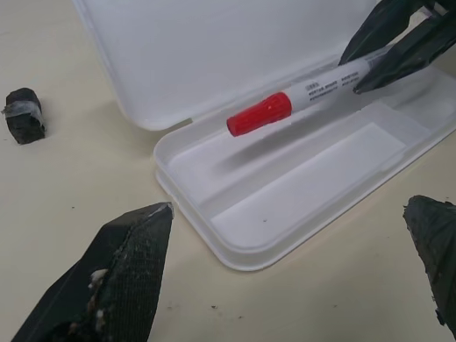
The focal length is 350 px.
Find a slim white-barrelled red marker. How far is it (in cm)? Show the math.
Position in the image: (307, 93)
Endpoints: (306, 81), (316, 103)
Size in pixels = sqrt((316 - 306)^2 + (103 - 81)^2) = 24 px
True size: about 1.3 cm
Distance from the camera = focal length * true size / size in pixels = 350 * 1.3 / 24 = 19.0 cm
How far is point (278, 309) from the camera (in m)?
0.14
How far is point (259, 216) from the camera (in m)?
0.17
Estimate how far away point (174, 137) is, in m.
0.20
